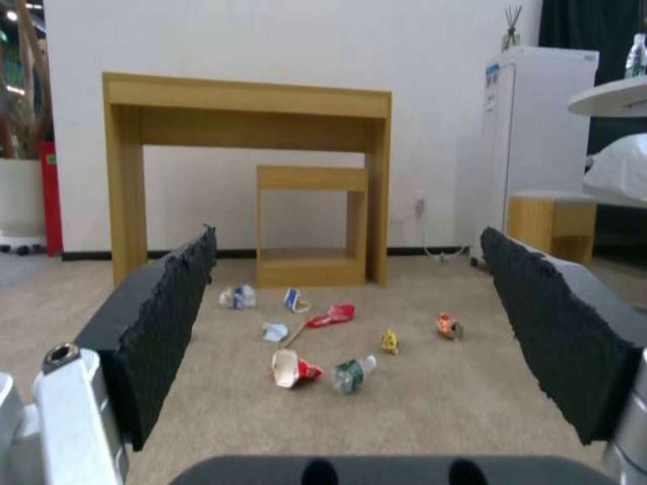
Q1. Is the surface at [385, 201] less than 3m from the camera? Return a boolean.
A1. True

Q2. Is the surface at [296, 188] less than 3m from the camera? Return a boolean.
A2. True

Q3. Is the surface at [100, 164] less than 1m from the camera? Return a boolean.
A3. False

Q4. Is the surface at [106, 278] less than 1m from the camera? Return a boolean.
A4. False

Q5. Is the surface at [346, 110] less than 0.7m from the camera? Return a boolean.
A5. False

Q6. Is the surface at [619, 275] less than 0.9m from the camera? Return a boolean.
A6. False

